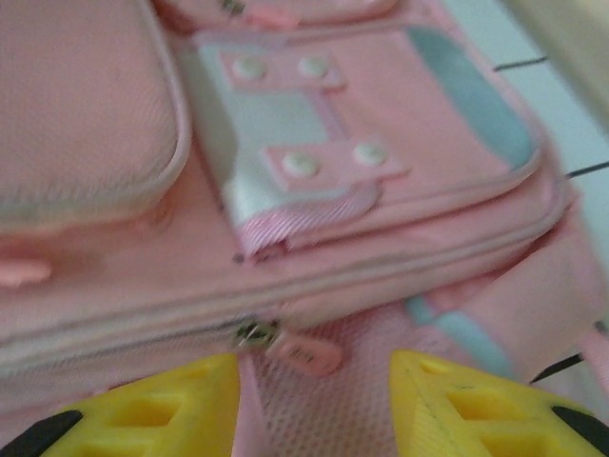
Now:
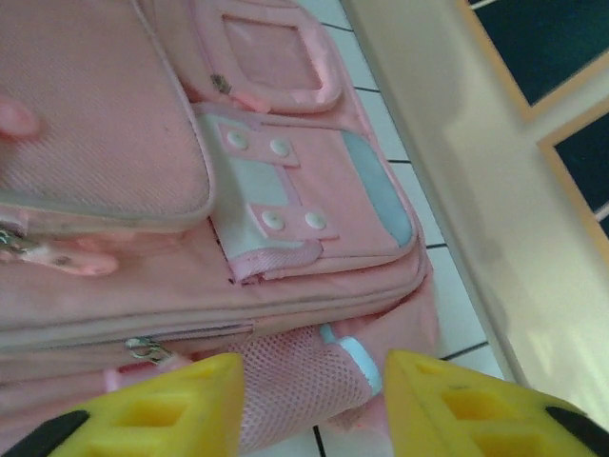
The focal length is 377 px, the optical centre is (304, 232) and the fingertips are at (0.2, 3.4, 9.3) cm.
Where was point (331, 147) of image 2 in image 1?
[393, 52]
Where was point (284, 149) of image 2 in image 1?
[320, 68]
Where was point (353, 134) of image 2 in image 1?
[425, 30]
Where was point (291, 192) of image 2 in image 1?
[332, 123]
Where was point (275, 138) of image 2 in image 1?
[306, 56]
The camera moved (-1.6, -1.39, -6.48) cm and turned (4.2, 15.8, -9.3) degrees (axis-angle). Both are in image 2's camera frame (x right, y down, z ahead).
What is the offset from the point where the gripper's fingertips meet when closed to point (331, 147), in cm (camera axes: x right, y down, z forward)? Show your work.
Same point in image 1: (393, 52)
Lens distortion: small
Corrected for the turn = (393, 52) rotated by (-4.2, -15.8, 9.3) degrees = (311, 98)
Disparity in y = 98 − 147 = -49 px
Pixels from centre = 98 − 232 = -134 px
Depth = (focal length × move down − pixels from centre × move ahead) ÷ disparity = (377 × (-1.39) − (-134) × (-6.48)) ÷ (-49) = (-524.03 − 868.32) ÷ (-49) = -1392.35 ÷ (-49) = 28.4 cm
Right of the camera = (x − centre x) × depth ÷ focal length = (331 − 304) × 28.4 ÷ 377 = 2.0 cm
Down from the camera = (y − centre y) × depth ÷ focal length = (147 − 232) × 28.4 ÷ 377 = -6.4 cm
From the fingertips = (right, down, depth) − fingertips = (2.0, -6.4, 28.4) − (0.2, 3.4, 9.3) = (1.8, -9.8, 19.1) cm
If I closed now, would that point be between the fingertips? no
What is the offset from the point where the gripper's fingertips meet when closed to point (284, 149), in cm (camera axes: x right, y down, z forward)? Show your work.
Same point in image 1: (320, 68)
Lens distortion: small
Corrected for the turn = (320, 68) rotated by (-4.2, -15.8, 9.3) degrees = (240, 94)
Disparity in y = 94 − 149 = -55 px
Pixels from centre = 94 − 232 = -138 px
Depth = (focal length × move down − pixels from centre × move ahead) ÷ disparity = (377 × (-1.39) − (-138) × (-6.48)) ÷ (-55) = (-524.03 − 894.24) ÷ (-55) = -1418.27 ÷ (-55) = 25.8 cm
Right of the camera = (x − centre x) × depth ÷ focal length = (284 − 304) × 25.8 ÷ 377 = -1.4 cm
Down from the camera = (y − centre y) × depth ÷ focal length = (149 − 232) × 25.8 ÷ 377 = -5.7 cm
From the fingertips = (right, down, depth) − fingertips = (-1.4, -5.7, 25.8) − (0.2, 3.4, 9.3) = (-1.6, -9.1, 16.5) cm
If I closed now, would that point be between the fingertips? no
